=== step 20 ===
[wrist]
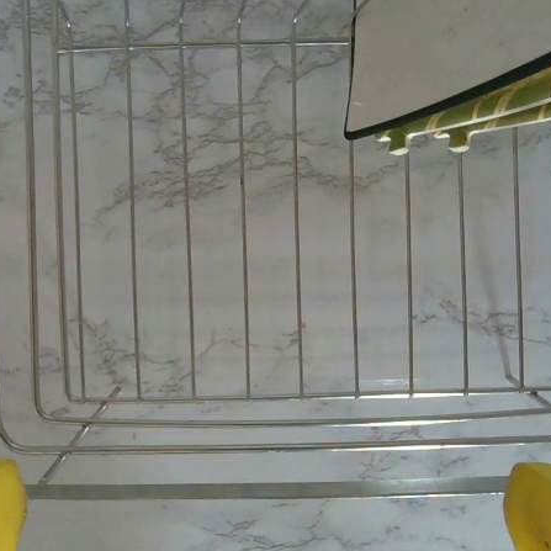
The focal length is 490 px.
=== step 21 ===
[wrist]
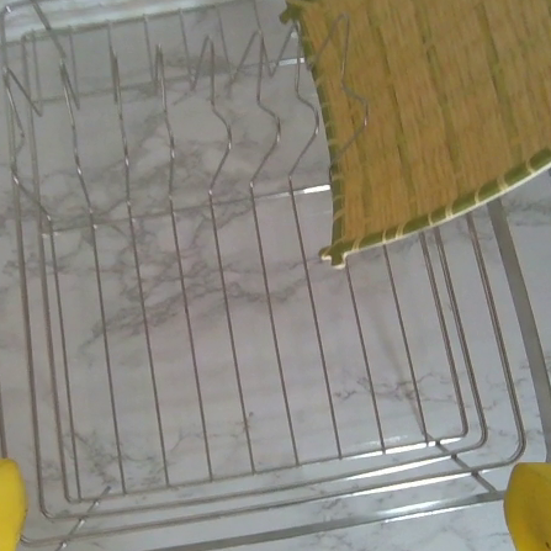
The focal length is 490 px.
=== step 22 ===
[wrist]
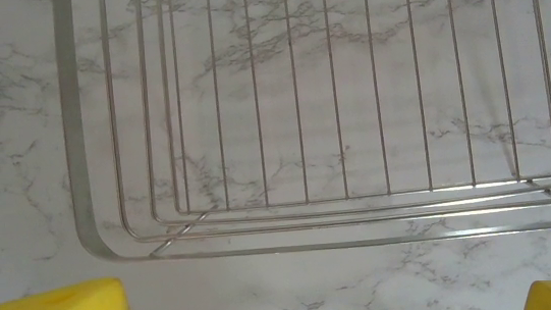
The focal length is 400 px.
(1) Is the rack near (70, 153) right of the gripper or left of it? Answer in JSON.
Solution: {"estimate": "left"}
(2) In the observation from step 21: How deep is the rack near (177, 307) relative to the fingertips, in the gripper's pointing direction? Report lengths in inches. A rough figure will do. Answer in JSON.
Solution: {"estimate_in": 11}
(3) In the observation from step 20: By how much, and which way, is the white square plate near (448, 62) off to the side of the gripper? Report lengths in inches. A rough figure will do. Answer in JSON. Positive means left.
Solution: {"left_in": -3}
